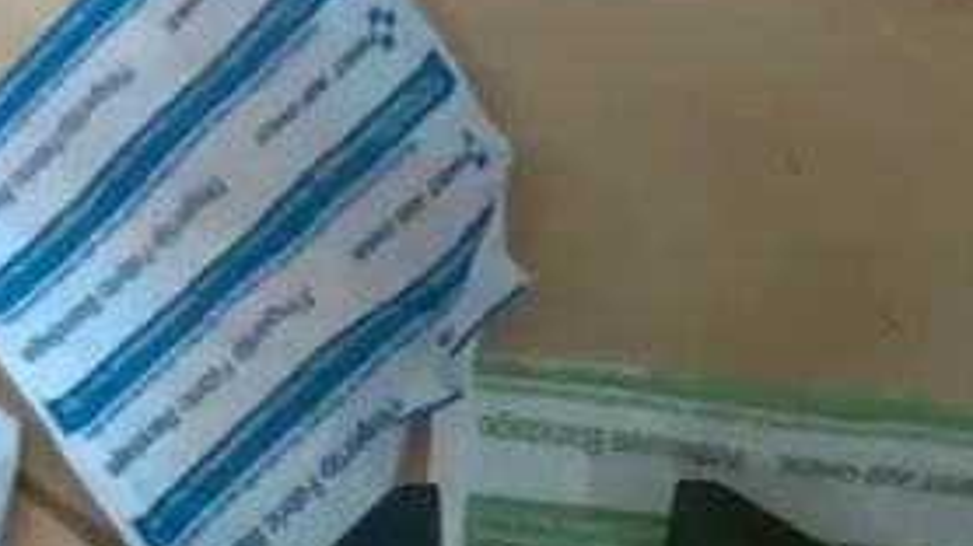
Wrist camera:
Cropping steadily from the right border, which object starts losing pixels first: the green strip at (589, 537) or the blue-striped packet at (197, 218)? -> the green strip
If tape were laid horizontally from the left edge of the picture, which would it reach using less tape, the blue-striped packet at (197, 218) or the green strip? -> the blue-striped packet
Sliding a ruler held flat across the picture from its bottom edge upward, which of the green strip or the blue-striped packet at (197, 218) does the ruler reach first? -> the green strip
